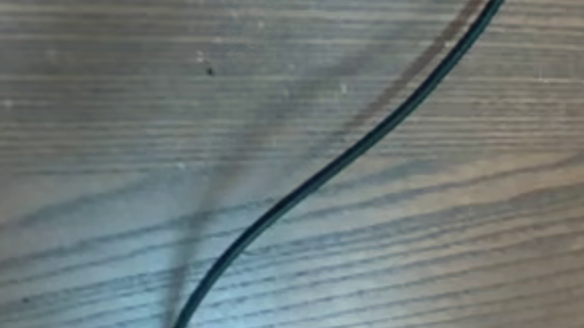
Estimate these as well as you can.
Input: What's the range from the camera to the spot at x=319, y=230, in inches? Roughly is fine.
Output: From where the picture was taken, the spot at x=319, y=230 is about 11 in away.
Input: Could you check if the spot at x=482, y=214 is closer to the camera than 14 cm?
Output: No
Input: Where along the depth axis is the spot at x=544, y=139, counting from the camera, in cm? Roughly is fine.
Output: The spot at x=544, y=139 has a depth from the camera of 27 cm.
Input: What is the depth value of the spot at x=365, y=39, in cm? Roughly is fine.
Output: The distance between the lens and the spot at x=365, y=39 is 25 cm.
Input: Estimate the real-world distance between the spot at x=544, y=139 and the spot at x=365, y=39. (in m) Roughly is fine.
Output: The straight-line distance between the spot at x=544, y=139 and the spot at x=365, y=39 is 0.09 m.
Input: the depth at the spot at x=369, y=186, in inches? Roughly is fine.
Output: The spot at x=369, y=186 appears at a camera distance of 11 in.
